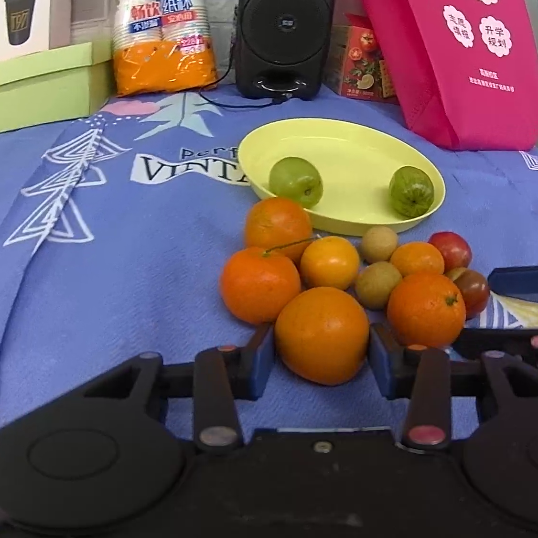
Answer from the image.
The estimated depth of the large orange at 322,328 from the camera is 5 in.
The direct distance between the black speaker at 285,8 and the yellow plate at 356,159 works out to 10 in.
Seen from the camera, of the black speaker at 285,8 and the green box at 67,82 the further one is the black speaker.
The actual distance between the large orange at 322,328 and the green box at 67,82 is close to 17 in.
